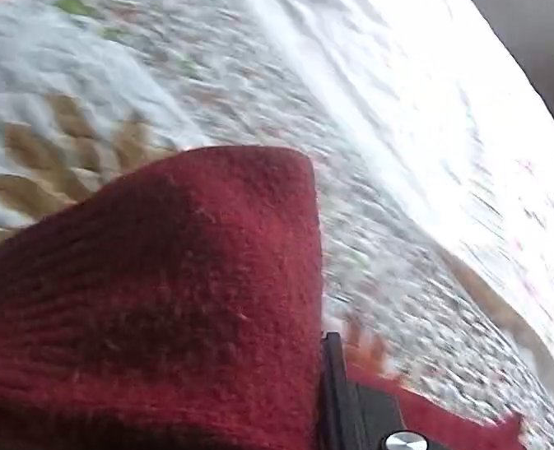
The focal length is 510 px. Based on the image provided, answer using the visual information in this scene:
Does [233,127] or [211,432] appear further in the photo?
[233,127]

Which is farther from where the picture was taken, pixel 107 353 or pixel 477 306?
pixel 477 306

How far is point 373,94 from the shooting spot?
0.60 meters

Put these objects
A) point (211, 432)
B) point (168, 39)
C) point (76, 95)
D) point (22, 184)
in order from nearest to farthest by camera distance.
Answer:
point (211, 432) → point (22, 184) → point (76, 95) → point (168, 39)

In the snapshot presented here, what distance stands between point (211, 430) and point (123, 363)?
2.0cm

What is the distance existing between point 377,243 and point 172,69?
229 mm

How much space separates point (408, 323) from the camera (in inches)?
16.89

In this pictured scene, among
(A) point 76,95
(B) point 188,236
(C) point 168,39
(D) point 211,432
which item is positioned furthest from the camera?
(C) point 168,39

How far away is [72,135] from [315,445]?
243 mm

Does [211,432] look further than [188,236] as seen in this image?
No

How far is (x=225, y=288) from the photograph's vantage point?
9.0cm

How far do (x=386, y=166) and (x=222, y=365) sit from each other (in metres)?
0.48

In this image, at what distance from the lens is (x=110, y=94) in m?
0.30

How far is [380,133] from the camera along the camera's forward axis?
57.0cm

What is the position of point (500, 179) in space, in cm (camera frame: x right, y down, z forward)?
(35.5, -7.1, 74.8)

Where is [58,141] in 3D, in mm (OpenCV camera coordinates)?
(-123, -47, 263)

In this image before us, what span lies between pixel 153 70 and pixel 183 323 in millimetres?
300

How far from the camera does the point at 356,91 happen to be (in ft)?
1.89

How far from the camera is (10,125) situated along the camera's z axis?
0.25 metres

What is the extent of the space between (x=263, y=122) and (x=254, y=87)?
3.7 cm

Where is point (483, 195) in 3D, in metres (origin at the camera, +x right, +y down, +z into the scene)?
(0.294, -0.042, 0.679)

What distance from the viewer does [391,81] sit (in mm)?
650

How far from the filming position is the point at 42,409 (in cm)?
7.4
